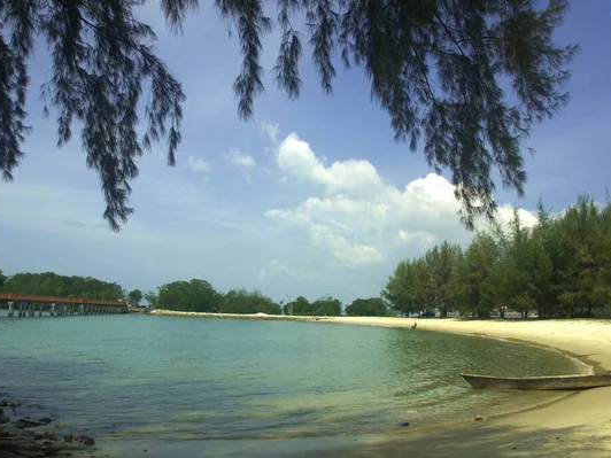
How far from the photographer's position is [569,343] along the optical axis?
3125cm

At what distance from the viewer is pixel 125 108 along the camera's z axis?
6.21m

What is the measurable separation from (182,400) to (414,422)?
7.04m

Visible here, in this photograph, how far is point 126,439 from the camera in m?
9.80

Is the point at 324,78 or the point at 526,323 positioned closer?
the point at 324,78

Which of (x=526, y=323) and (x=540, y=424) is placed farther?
(x=526, y=323)

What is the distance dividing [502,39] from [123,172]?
15.0ft

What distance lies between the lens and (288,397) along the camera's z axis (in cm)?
1532

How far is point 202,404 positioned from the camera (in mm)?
14119

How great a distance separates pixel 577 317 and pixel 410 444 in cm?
4462

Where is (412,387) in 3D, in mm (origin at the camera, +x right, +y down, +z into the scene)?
(3577, 5288, 16956)

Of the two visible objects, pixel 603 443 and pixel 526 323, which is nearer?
pixel 603 443

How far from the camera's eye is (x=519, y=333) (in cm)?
4205

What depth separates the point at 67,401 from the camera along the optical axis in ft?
46.4

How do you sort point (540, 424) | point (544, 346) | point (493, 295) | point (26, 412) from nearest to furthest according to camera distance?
point (540, 424), point (26, 412), point (544, 346), point (493, 295)

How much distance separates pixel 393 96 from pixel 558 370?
18.3 m

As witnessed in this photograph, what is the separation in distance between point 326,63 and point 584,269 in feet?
143

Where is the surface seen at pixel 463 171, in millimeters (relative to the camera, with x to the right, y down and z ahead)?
(1822, -664, 5884)

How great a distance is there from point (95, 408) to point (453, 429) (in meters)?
9.13

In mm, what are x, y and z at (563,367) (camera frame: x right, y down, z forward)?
(10373, 5595, 20613)

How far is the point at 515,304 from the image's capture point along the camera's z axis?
1974 inches

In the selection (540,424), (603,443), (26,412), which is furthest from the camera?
(26,412)

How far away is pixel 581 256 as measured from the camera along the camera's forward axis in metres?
41.8
